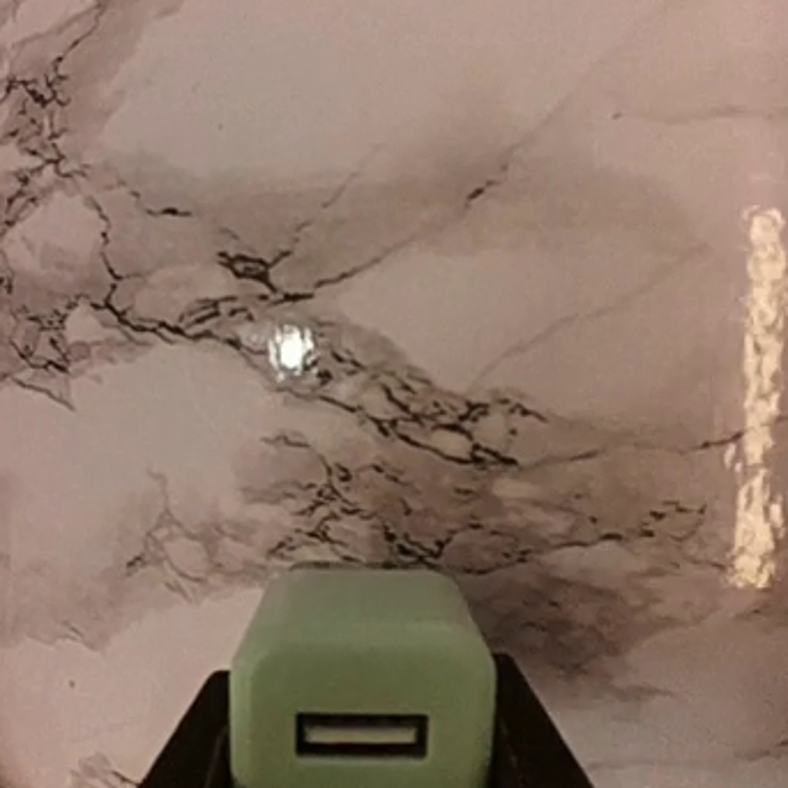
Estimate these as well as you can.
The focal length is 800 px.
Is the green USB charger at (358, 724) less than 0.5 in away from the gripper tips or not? no
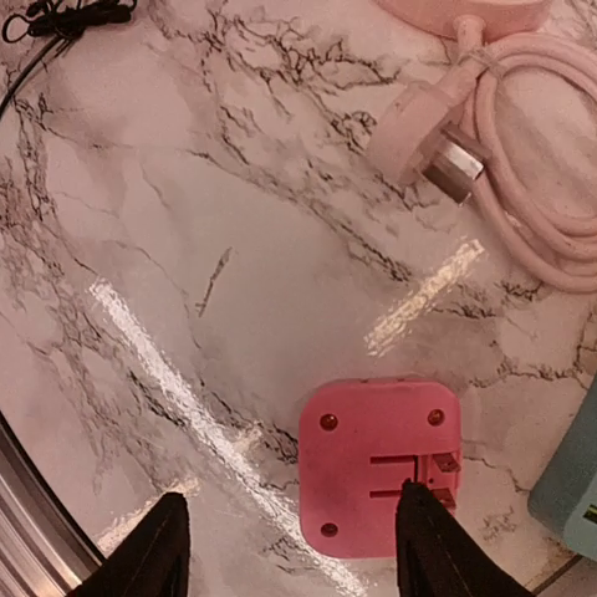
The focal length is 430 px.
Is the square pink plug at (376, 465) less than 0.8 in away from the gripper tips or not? no
